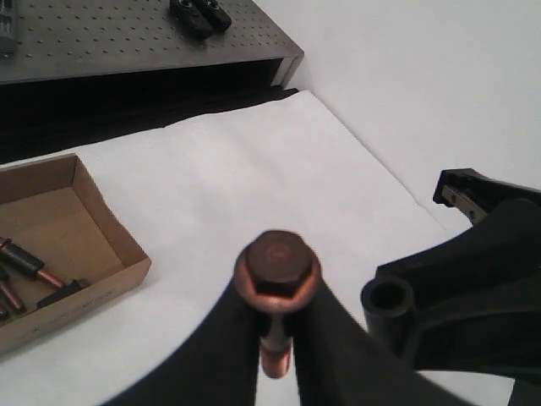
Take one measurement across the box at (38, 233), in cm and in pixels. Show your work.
Physical size ≈ 15.6 cm
Endpoints: (6, 168), (79, 316)
Size in the image = √((79 − 6)² + (316 − 168)²) = 165 px
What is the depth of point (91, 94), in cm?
55.4
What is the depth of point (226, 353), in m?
0.074
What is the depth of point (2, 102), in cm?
47.3
